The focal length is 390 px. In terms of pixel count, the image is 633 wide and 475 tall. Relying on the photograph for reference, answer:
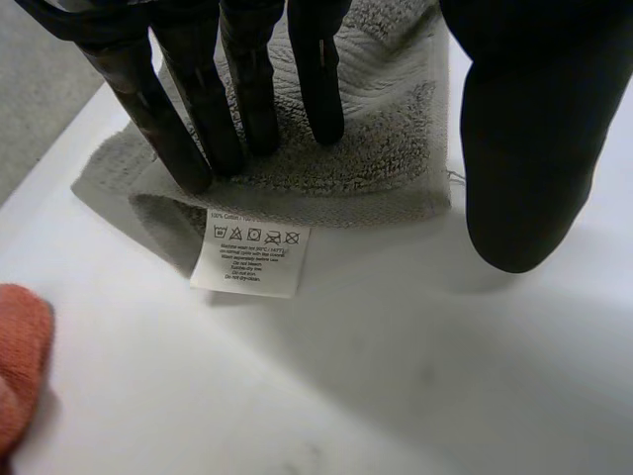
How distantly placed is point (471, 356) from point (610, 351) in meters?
0.030

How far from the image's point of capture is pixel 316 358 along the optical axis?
4.98 inches

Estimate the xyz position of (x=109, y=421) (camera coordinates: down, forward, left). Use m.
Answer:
(0.078, 0.166, 0.090)

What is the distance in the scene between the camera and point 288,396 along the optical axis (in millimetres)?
125

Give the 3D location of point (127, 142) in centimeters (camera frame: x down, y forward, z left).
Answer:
(-8.2, 31.9, 15.7)

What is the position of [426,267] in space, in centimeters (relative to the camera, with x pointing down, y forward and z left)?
(0.8, 12.2, -3.4)

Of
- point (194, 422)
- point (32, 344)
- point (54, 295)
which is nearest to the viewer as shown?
point (194, 422)

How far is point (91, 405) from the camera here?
178mm

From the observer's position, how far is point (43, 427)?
189 mm

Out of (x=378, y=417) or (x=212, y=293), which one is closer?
(x=378, y=417)

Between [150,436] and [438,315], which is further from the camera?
[150,436]

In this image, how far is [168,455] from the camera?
139 millimetres

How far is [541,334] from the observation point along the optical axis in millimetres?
96

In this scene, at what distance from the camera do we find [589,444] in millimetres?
81

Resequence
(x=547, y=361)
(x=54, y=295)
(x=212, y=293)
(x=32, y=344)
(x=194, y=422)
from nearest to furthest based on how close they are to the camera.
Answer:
(x=547, y=361) → (x=194, y=422) → (x=212, y=293) → (x=32, y=344) → (x=54, y=295)

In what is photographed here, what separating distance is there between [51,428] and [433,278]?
0.193m

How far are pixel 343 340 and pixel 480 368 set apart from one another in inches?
1.65

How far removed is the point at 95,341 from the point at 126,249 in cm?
5.9

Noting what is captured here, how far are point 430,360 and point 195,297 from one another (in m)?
0.113

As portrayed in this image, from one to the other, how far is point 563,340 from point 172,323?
15.2cm

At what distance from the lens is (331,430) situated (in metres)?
0.111

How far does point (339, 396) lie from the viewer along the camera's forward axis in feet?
0.379

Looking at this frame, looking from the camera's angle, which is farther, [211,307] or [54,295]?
[54,295]
